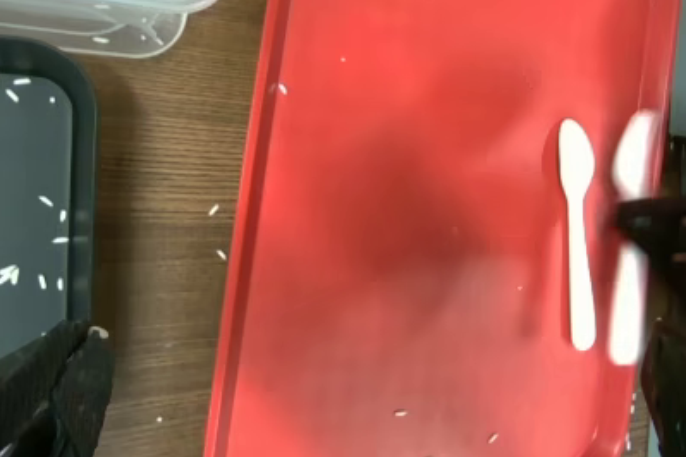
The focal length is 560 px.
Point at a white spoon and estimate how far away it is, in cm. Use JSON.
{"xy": [576, 152], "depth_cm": 37.1}
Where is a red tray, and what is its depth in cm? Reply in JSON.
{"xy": [473, 14], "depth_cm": 33.8}
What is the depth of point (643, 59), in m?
0.407
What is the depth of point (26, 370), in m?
0.074
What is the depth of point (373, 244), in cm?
31.2
